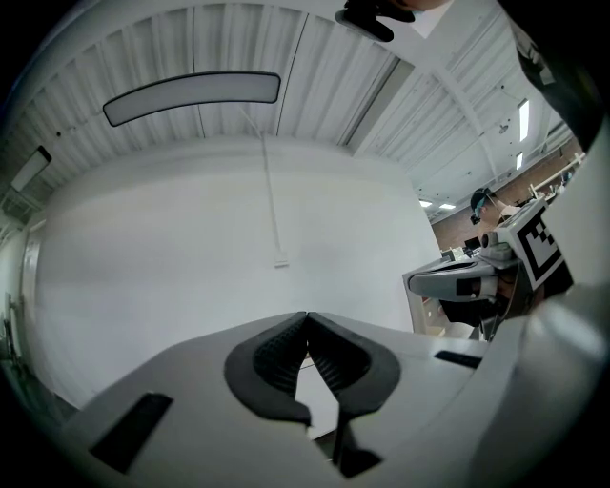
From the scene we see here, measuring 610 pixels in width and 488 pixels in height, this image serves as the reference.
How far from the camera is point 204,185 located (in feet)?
2.43

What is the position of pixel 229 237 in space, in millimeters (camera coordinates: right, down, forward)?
(-397, -30, 706)

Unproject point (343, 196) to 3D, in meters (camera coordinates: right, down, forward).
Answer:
(0.305, -0.368, 1.083)

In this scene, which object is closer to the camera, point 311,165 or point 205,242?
point 205,242

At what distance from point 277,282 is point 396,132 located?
6.996 feet

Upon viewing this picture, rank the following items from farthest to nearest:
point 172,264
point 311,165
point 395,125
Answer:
point 395,125 → point 311,165 → point 172,264

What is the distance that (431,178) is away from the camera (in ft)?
7.08

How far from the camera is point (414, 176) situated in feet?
6.98

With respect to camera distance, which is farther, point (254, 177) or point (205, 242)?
point (254, 177)

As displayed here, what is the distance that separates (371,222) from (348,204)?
24.0cm

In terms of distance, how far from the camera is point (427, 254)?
1.29 m

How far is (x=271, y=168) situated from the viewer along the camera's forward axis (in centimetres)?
94.4

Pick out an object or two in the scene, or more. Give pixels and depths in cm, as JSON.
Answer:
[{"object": "white wall", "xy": [172, 258], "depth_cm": 57.1}]

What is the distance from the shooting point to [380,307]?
87.4cm

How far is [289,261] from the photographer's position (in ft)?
2.55

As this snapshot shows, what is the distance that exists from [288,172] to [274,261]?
66.1 cm

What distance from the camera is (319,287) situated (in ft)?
2.58

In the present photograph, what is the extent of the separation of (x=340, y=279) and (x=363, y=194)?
791 mm
